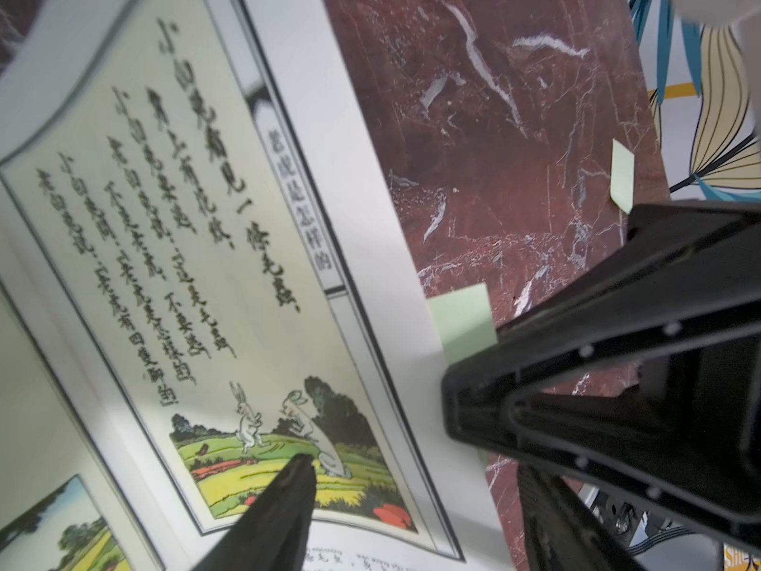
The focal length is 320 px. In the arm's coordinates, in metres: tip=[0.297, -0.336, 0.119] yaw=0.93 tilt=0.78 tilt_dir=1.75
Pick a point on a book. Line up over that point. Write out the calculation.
Book: pixel (177, 209)
Spot straight below the gripper: (314, 390)
Gap right in the image ≈ -0.060 m
Gap up in the image ≈ 0.065 m
Image right, in the arm's axes = (cos(yaw), sin(yaw)) = (cos(0.93), sin(0.93)) = (0.598, 0.802)
Image up, in the arm's axes = (-sin(yaw), cos(yaw)) = (-0.802, 0.598)
Move = gap right × image right + gap up × image up = -0.060 × (0.598, 0.802) + 0.065 × (-0.802, 0.598) = (-0.088, -0.009) m
New position = tip + move = (0.297, -0.336) + (-0.088, -0.009) = (0.209, -0.345) m
Distance to move = √((-0.088)² + (-0.009)²) = 0.088 m
Lined up before moving (within 0.02 m)? 0.088 ≥ 0.02, so no
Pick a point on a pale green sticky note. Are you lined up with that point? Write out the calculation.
Pale green sticky note: pixel (624, 159)
Spot straight below the gripper: (314, 390)
Gap right in the image ≈ 0.363 m
Gap up in the image ≈ 0.208 m
Image right, in the arm's axes = (cos(yaw), sin(yaw)) = (cos(0.93), sin(0.93)) = (0.598, 0.802)
Image up, in the arm's axes = (-sin(yaw), cos(yaw)) = (-0.802, 0.598)
Move = gap right × image right + gap up × image up = 0.363 × (0.598, 0.802) + 0.208 × (-0.802, 0.598) = (0.050, 0.416) m
New position = tip + move = (0.297, -0.336) + (0.050, 0.416) = (0.347, 0.080) m
Distance to move = √(0.050² + 0.416²) = 0.419 m
Lined up (within 0.02 m)? 0.419 ≥ 0.02, so no
